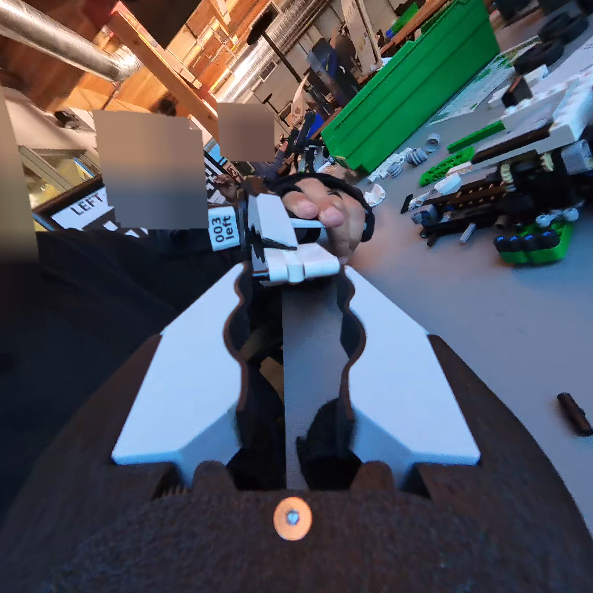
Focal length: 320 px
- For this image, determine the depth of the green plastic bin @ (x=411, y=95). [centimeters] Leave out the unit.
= 52.1
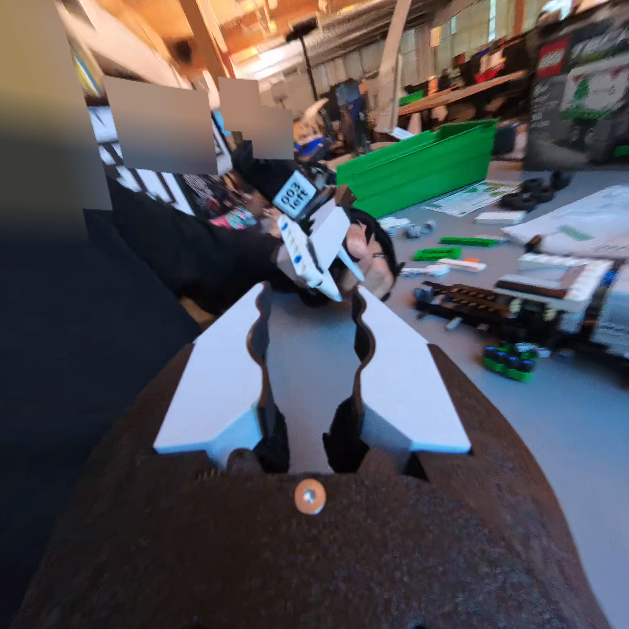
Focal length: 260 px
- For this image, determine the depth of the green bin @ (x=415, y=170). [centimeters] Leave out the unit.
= 52.0
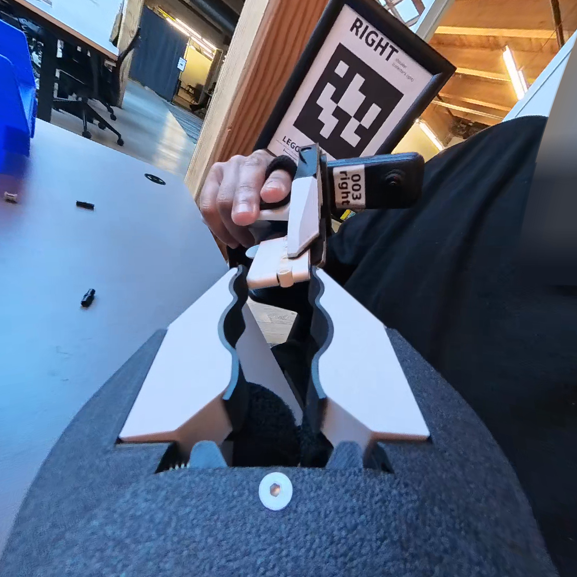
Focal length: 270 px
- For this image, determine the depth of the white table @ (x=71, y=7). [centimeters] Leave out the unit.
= 265.0
